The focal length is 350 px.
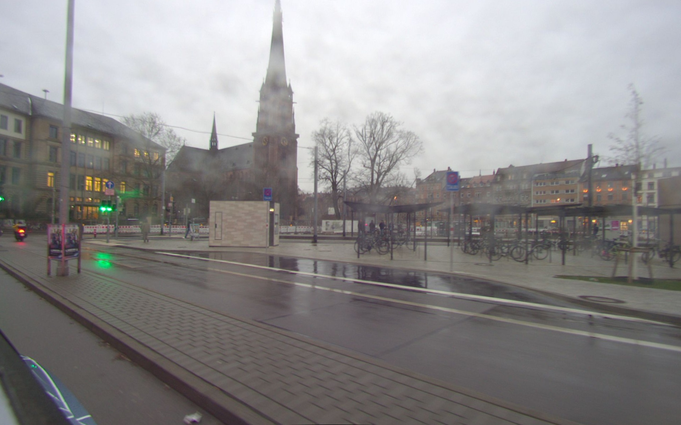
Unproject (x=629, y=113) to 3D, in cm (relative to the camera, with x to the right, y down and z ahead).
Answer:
(899, -292, 1081)

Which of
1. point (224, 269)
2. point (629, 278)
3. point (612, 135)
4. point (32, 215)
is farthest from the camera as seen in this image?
point (32, 215)

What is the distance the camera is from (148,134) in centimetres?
6178

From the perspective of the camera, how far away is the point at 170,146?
6553cm

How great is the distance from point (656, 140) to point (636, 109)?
3.93 feet

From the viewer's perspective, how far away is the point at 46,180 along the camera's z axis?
6331 centimetres

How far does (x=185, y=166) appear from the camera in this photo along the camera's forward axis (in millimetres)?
63488

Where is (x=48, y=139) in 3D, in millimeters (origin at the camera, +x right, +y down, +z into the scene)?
(-51568, -12533, 63563)

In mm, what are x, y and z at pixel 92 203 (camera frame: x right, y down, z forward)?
(-49490, -1474, 72045)

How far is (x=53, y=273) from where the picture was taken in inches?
369

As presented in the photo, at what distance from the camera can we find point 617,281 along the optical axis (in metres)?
10.3

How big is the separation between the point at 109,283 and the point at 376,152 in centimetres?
5576

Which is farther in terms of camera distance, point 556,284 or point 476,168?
point 476,168

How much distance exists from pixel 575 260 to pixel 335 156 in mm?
53940

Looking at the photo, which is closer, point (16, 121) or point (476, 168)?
point (476, 168)

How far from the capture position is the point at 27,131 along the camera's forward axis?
62024mm

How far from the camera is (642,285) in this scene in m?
9.69

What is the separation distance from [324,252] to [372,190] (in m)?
44.2

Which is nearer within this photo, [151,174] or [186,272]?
[186,272]

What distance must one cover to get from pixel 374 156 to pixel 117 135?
46.1 metres

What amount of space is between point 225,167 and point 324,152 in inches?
858

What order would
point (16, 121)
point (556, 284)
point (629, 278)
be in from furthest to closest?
1. point (16, 121)
2. point (629, 278)
3. point (556, 284)

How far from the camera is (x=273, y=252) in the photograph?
61.9 ft
